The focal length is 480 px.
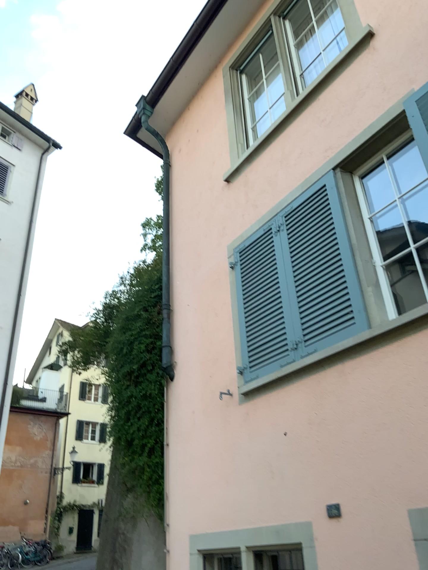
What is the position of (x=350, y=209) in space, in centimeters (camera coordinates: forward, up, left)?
(372, 58, -106)

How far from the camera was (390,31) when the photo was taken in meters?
3.73

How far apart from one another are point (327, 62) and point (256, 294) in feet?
7.16

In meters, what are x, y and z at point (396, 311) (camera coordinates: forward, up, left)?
(3.17, -0.19, -1.21)

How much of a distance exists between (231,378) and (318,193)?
183 centimetres

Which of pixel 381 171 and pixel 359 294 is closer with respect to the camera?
pixel 359 294

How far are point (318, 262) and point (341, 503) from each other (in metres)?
1.74

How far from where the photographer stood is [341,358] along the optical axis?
3.39 m

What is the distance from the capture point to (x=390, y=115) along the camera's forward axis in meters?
3.53

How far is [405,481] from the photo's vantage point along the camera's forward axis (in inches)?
108

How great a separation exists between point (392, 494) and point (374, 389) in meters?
0.62

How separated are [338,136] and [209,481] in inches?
127

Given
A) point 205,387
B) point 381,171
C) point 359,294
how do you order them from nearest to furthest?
1. point 359,294
2. point 381,171
3. point 205,387

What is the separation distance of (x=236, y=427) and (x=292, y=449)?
0.74m

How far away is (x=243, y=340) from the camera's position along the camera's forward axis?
14.4 feet

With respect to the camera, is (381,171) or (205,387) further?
(205,387)

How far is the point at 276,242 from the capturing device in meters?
4.31

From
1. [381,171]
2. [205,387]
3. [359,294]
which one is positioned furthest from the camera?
[205,387]

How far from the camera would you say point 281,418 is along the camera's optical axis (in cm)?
373

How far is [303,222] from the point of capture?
4.08 meters

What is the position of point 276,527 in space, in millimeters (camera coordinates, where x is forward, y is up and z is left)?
(3486, -1789, -450)

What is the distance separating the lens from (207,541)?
409 centimetres
